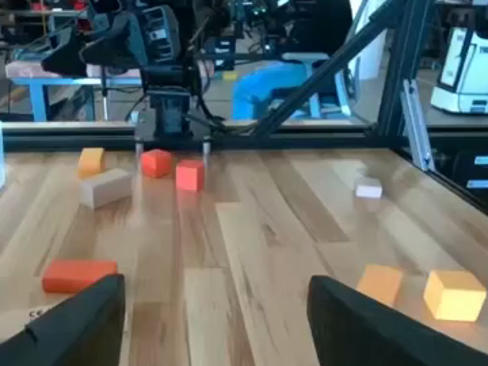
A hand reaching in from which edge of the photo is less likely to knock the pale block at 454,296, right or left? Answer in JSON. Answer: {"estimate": "left"}
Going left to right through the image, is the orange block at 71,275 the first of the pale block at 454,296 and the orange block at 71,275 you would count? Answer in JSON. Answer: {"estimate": "yes"}
